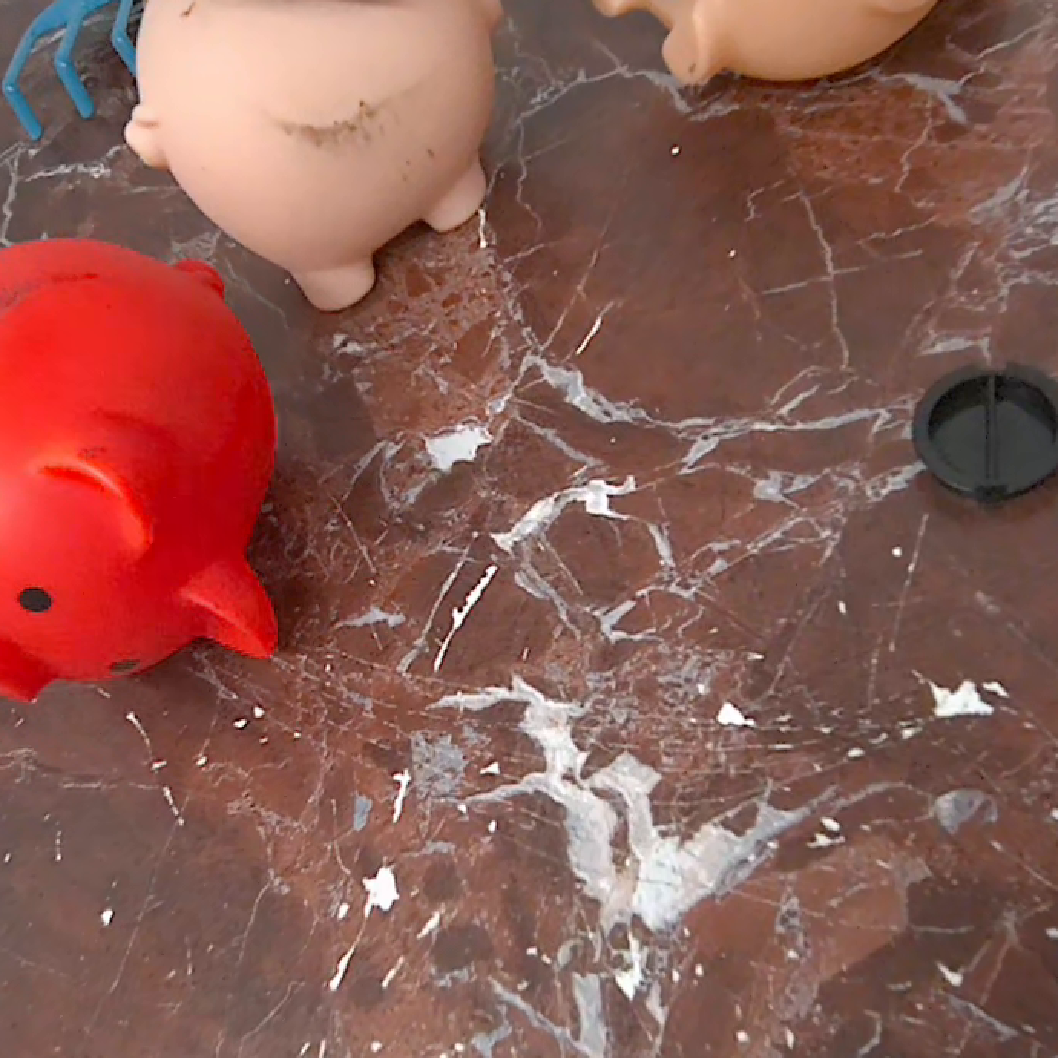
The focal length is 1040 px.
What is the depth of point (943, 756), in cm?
22.6
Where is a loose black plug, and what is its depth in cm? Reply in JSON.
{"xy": [992, 431], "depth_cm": 25.1}
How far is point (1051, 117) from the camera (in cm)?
29.6
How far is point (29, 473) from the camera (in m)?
0.24
